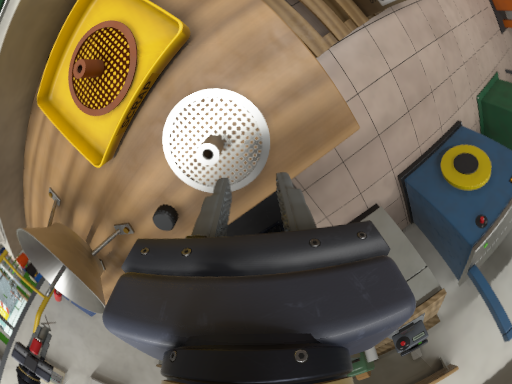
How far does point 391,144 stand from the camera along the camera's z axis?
3.354ft

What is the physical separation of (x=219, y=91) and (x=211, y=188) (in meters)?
0.11

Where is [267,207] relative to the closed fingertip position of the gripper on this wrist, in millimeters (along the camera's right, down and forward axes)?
(58, 82, 776)

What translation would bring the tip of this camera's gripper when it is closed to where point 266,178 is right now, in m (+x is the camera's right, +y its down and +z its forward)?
(0.015, -0.010, 0.062)

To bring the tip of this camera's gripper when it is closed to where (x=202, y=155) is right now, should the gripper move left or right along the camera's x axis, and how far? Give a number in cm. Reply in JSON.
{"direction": "left", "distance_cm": 4.8}

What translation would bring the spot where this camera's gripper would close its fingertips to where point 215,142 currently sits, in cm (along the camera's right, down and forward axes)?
(-3.6, -4.1, 1.3)

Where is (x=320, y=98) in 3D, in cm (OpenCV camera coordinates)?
(6.8, -9.8, 17.8)

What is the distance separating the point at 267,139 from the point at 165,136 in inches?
4.45

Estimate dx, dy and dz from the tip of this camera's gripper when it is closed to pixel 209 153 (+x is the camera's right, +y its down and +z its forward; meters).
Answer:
(-0.045, -0.033, 0.025)

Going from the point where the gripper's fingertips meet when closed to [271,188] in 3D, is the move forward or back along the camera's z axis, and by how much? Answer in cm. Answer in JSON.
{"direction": "forward", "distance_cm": 6.9}

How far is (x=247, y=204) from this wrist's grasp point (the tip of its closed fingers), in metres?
0.08

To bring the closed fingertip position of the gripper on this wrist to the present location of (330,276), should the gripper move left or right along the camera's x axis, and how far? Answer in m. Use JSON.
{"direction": "right", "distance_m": 0.026}

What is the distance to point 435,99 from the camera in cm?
82.8

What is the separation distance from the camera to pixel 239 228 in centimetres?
100.6

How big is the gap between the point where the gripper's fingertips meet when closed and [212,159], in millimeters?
47

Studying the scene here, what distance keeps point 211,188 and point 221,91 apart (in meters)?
0.11

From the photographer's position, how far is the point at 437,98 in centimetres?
82.1

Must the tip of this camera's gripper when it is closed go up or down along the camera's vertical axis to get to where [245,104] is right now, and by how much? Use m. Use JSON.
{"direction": "up", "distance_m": 0.082}

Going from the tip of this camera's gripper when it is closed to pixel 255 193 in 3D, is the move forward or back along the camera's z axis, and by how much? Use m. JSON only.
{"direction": "forward", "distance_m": 0.072}

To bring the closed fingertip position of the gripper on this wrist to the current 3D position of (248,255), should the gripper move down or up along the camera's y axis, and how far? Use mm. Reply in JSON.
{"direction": "down", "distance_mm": 29}
